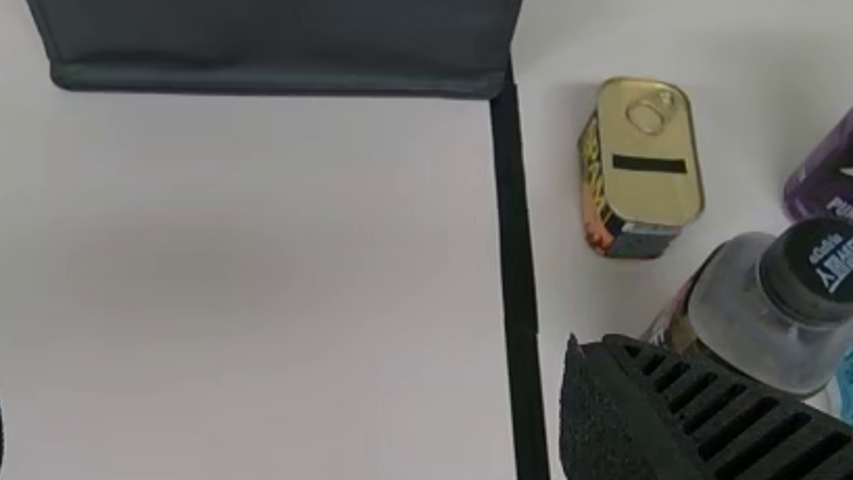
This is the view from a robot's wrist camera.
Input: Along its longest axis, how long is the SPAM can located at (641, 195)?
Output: 107 mm.
